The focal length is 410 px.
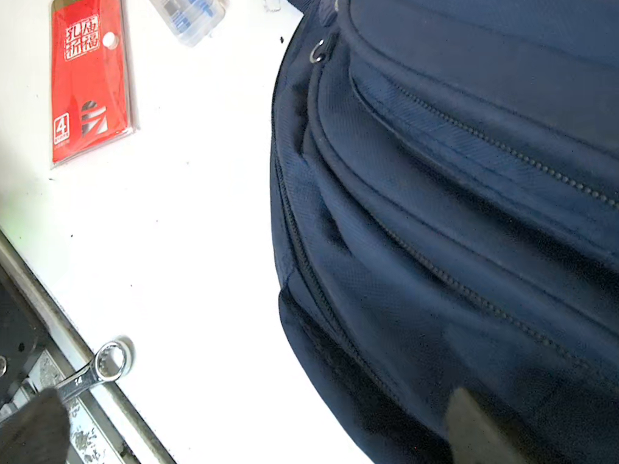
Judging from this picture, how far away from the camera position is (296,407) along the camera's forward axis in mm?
234

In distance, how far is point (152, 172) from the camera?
11.15 inches

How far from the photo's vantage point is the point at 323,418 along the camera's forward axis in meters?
0.230

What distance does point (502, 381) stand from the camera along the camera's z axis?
0.412 feet

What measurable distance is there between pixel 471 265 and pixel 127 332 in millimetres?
228

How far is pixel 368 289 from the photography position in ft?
0.472

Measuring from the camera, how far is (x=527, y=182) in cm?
11.7

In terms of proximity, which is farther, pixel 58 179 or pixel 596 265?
pixel 58 179

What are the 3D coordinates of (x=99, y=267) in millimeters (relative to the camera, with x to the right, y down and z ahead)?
(-152, 23, 282)

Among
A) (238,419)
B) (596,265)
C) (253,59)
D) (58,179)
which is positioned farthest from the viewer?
(58,179)

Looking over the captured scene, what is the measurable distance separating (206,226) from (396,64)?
0.557 ft

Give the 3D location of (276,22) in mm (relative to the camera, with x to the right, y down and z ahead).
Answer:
(-24, -141, 276)

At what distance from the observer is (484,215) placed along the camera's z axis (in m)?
0.123

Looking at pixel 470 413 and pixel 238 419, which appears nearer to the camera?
pixel 470 413

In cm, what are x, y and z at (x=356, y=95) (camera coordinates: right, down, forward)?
(1.7, -4.8, 15.1)

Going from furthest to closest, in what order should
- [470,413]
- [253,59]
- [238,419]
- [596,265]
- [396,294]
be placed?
1. [253,59]
2. [238,419]
3. [396,294]
4. [596,265]
5. [470,413]

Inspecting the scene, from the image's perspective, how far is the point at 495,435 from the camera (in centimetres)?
8.3

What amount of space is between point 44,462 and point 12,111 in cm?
36.0

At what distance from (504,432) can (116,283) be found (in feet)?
0.841

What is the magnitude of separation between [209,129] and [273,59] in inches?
2.52

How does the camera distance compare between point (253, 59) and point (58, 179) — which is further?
point (58, 179)

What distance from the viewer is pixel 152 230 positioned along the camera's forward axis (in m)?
0.275

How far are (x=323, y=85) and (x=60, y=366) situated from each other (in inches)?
10.00
